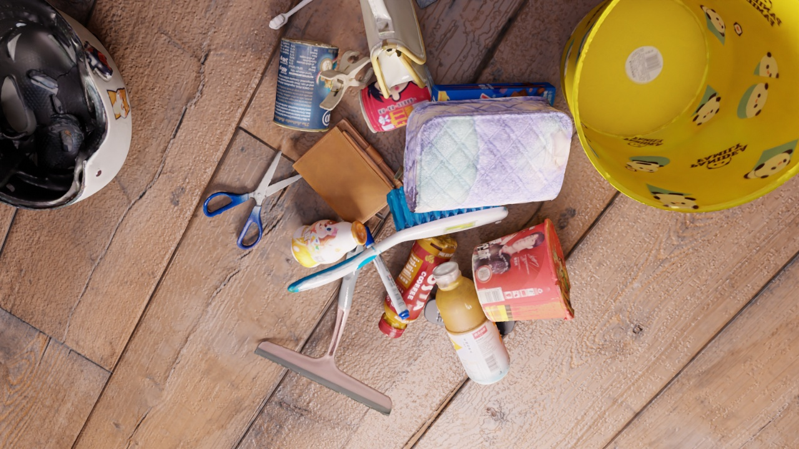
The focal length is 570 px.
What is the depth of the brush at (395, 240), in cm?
76.4
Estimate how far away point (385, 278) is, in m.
0.814
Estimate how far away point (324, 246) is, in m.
0.788
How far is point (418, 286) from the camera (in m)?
0.809
